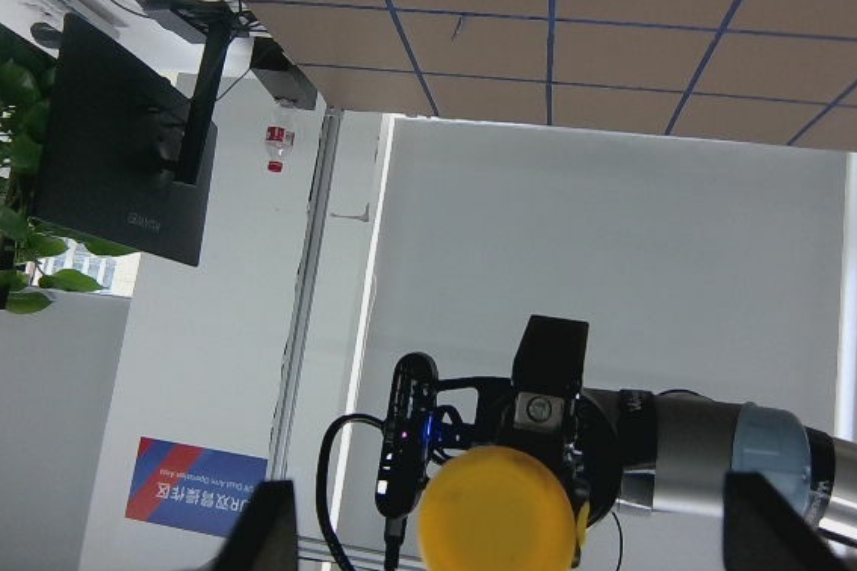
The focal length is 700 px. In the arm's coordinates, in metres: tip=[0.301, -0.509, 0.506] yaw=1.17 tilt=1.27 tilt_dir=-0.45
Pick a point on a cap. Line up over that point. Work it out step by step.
Cap: at (498, 517)
Where the gripper would land: above the picture
Error right in the picture ≈ 0.008 m
Error up in the picture ≈ -0.114 m
Picture right, in the arm's axes = (cos(yaw), sin(yaw)) = (cos(1.17), sin(1.17)) = (0.390, 0.921)
Picture up, in the arm's axes = (-sin(yaw), cos(yaw)) = (-0.921, 0.390)
Move = error right × picture right + error up × picture up = 0.008 × (0.390, 0.921) + (-0.114) × (-0.921, 0.390) = (0.108, -0.037) m
New position = tip + move = (0.301, -0.509) + (0.108, -0.037) = (0.409, -0.546) m
Length of the move = √(0.108² + (-0.037)²) = 0.114 m
Lined up before the move (within 0.02 m)? 0.114 ≥ 0.02, so no
